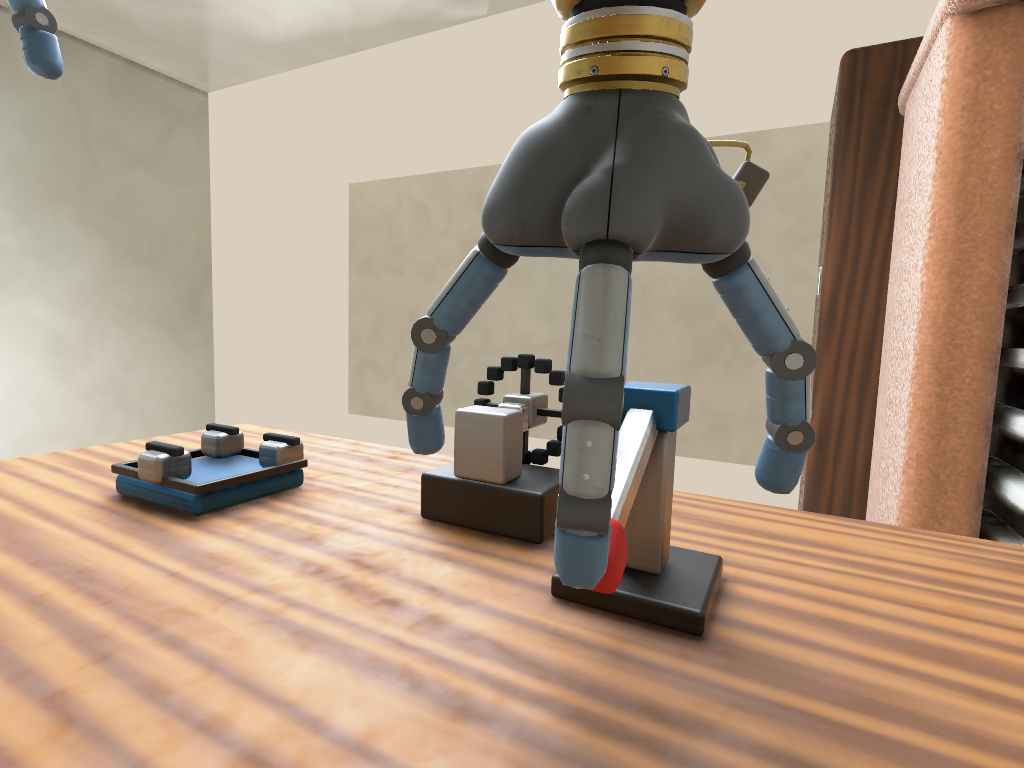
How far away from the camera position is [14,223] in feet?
9.898

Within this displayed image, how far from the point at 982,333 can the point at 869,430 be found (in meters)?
0.763

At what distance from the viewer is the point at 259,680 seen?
30.1cm

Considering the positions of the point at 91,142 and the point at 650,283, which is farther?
the point at 650,283

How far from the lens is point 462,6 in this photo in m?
2.783

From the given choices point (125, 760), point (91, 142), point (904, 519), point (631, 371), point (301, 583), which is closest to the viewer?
point (125, 760)

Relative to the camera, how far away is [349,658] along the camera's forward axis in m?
0.324

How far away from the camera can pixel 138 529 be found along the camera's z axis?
51.3 centimetres

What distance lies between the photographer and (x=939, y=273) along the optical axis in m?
1.048

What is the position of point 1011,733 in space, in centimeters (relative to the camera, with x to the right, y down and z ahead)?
(25.7, 17.9, 27.8)

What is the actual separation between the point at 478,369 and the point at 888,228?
430.1cm

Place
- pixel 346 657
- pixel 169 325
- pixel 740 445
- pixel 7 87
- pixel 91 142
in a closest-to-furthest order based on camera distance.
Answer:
pixel 346 657 < pixel 7 87 < pixel 91 142 < pixel 169 325 < pixel 740 445

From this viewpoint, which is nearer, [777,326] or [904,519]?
[777,326]

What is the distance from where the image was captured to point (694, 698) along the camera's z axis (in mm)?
298

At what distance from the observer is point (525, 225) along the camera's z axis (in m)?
0.241

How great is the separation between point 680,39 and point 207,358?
4.504 meters

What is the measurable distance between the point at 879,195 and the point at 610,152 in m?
1.849

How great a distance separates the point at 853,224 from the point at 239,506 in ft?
6.087

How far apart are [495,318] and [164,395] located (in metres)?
2.948

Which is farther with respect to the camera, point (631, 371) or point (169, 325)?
point (631, 371)

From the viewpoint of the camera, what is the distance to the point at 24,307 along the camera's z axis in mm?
3083

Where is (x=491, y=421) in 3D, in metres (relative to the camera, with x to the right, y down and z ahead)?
(-0.020, 0.036, 0.516)

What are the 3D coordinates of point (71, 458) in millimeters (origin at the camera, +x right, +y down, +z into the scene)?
(-621, 105, 765)
